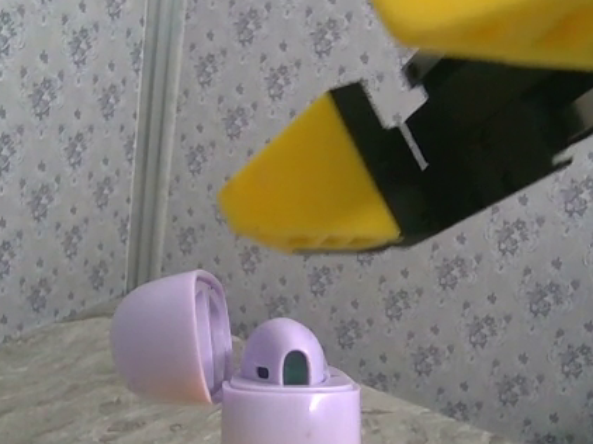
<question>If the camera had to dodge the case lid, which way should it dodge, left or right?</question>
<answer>Right.</answer>
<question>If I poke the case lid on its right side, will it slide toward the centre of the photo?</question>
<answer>No.</answer>
